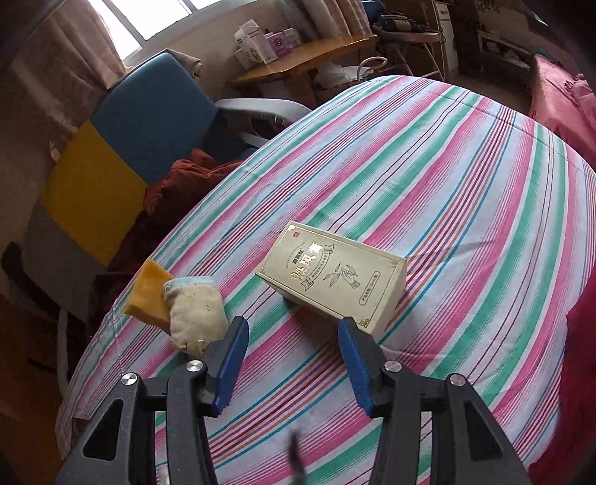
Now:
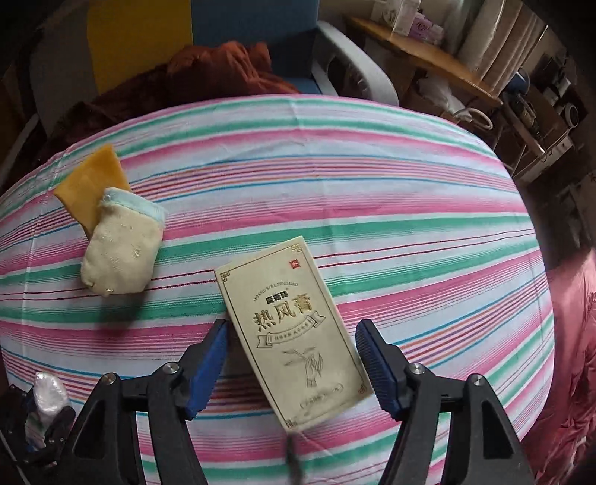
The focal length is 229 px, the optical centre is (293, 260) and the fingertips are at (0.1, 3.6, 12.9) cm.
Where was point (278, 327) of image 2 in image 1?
[310, 269]
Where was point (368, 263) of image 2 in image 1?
[359, 211]
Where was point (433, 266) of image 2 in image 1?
[406, 176]
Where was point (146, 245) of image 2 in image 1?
[211, 300]
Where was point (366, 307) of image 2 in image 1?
[379, 234]
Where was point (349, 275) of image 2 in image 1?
[352, 225]
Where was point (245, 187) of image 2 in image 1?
[253, 233]
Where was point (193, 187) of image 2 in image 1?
[222, 257]
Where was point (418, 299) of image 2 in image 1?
[412, 202]
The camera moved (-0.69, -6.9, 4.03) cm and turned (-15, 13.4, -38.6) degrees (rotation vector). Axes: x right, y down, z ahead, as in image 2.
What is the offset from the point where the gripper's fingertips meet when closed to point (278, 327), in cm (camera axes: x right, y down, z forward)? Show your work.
In image 1: (310, 269)
Lens distortion: small
Without the rotation = (310, 269) rotated by (15, -13.4, 38.6) degrees = (270, 203)
Parallax in y = 203 - 327 = -124 px
Pixels from centre = 203 - 260 = -57 px
Depth = (focal length * move down - pixels from centre * move ahead) / parallax = (229 * (-6.9) - (-57) * 4.03) / (-124) = (-1580.1 - (-229.71)) / (-124) = -1350.39 / (-124) = 10.9 cm
Right of the camera = (x - centre x) * depth / focal length = (278 - 293) * 10.9 / 229 = -0.7 cm
Down from the camera = (y - centre y) * depth / focal length = (327 - 260) * 10.9 / 229 = 3.2 cm
Offset = (right, down, depth) - fingertips = (-0.7, 3.2, 10.9) - (0.1, 3.6, 12.9) = (-0.8, -0.4, -2.0) cm
Between the fingers? yes
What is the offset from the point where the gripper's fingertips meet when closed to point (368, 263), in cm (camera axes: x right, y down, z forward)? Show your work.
In image 1: (359, 211)
Lens distortion: small
Without the rotation = (359, 211) rotated by (15, -13.4, 38.6) degrees = (345, 189)
Parallax in y = 189 - 263 = -74 px
Pixels from centre = 189 - 260 = -71 px
Depth = (focal length * move down - pixels from centre * move ahead) / parallax = (229 * (-6.9) - (-71) * 4.03) / (-74) = (-1580.1 - (-286.13)) / (-74) = -1293.97 / (-74) = 17.5 cm
Right of the camera ~ 5.9 cm
Down from the camera ~ 0.3 cm
Offset = (right, down, depth) - fingertips = (5.9, 0.3, 17.5) - (0.1, 3.6, 12.9) = (5.8, -3.3, 4.6) cm
Between the fingers? no
